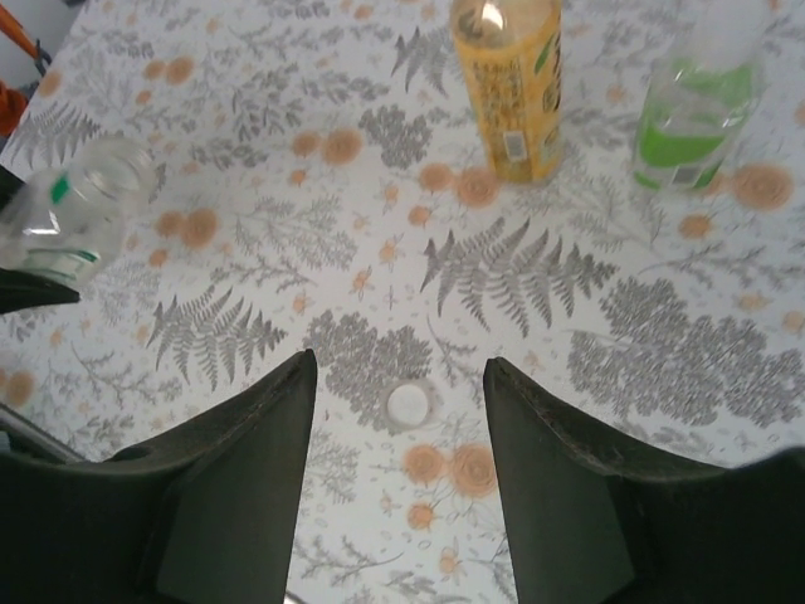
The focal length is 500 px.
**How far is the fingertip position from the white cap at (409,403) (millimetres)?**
About 263 millimetres.

